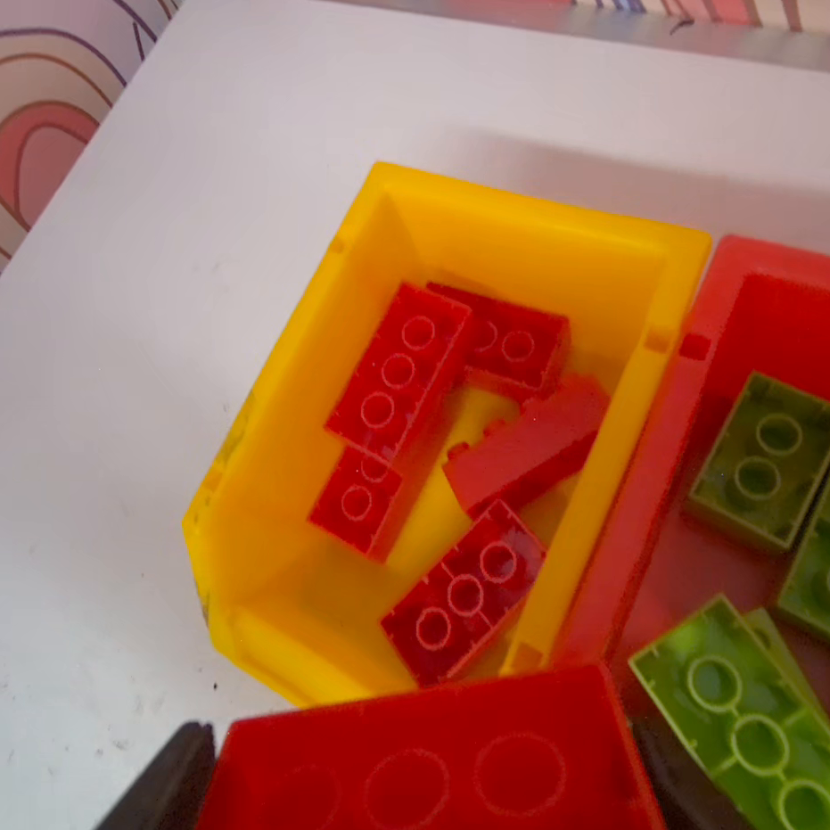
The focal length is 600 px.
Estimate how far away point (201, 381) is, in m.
0.323
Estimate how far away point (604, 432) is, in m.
0.165
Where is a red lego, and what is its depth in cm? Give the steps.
Location: (532, 452)
Edge pixels: (515, 419), (554, 484)
Apparent size = √((554 - 515)² + (484 - 419)²) = 76 px
Physical size ≈ 2.7 cm
Depth = focal length × physical size / apparent size = 600 × 2.7 / 76 = 21.3 cm
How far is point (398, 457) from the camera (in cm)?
22.0
